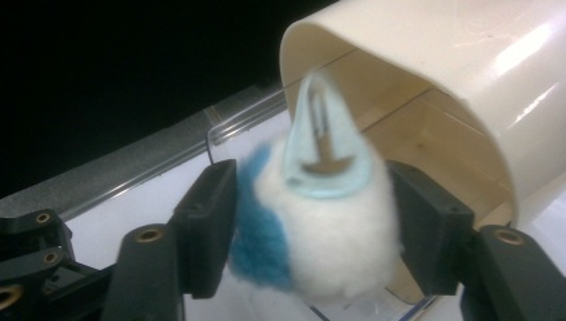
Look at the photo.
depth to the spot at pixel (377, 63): 20.1 cm
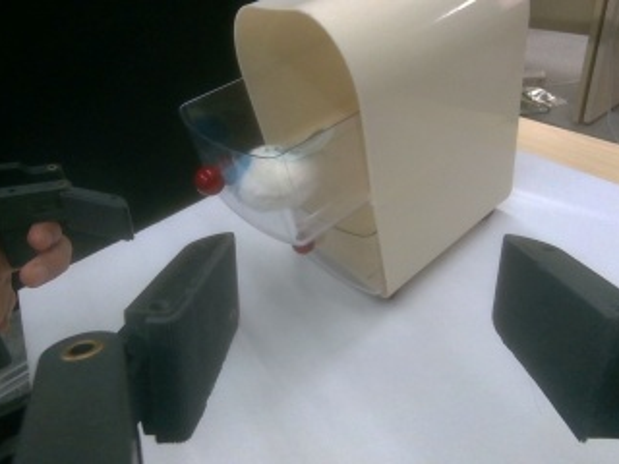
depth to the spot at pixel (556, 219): 35.2 cm
